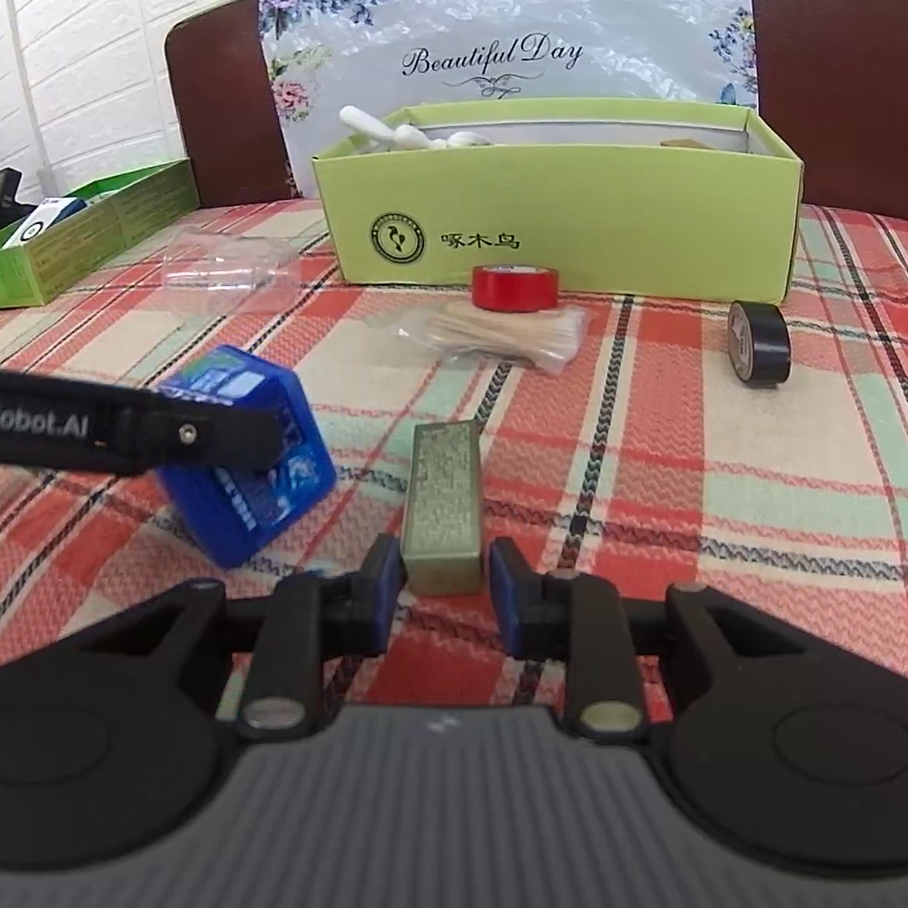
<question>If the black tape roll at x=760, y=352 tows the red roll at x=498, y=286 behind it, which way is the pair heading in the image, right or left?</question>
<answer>Right.</answer>
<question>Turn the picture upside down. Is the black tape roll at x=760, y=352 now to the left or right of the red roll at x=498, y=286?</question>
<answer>Left.</answer>
